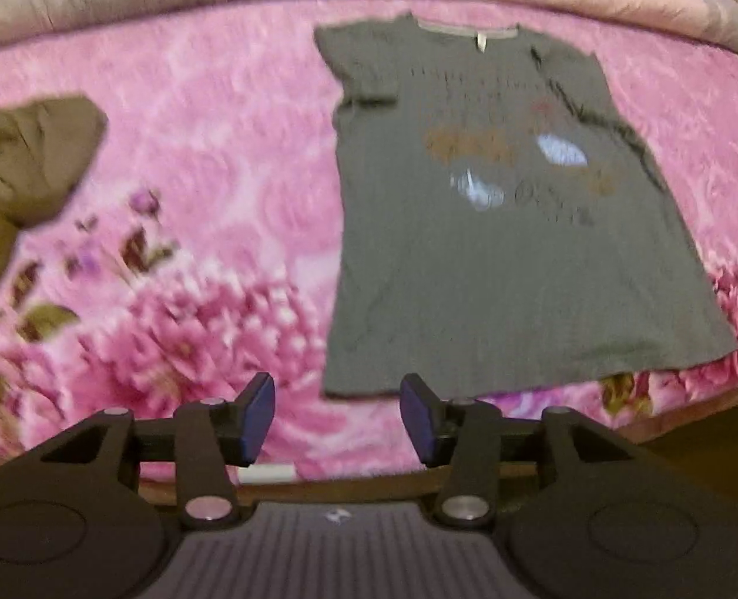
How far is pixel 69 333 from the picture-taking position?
14.04 inches

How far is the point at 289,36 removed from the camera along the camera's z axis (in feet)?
1.870

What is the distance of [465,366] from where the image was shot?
0.377 metres

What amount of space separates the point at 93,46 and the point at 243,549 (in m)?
0.829

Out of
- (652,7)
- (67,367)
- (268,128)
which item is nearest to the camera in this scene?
(67,367)

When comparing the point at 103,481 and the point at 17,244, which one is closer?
the point at 103,481

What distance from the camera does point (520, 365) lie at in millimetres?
380

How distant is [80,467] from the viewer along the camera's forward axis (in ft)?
0.203

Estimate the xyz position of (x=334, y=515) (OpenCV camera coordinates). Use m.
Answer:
(-0.005, 0.033, 0.061)

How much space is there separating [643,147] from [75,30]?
0.973 m

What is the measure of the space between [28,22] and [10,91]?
0.486ft

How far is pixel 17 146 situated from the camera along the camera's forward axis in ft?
1.313

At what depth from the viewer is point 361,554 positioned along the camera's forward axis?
0.053 m

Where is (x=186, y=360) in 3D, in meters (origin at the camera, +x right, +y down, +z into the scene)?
(-0.160, 0.055, 0.361)

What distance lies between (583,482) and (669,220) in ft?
1.819

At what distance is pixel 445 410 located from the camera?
0.343ft

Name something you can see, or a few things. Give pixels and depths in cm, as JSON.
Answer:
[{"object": "flat shirt", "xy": [499, 231], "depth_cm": 43.6}]
